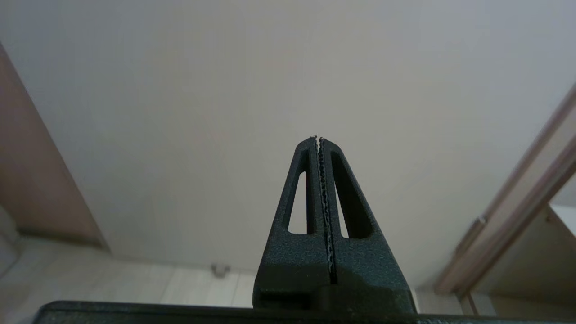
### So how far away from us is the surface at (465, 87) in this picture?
0.448 m

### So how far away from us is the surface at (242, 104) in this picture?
0.509 m

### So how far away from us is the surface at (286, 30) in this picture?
0.429 m

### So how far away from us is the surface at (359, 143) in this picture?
0.533 m

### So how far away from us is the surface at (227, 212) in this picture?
0.688 m

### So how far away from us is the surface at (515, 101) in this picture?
0.450 m

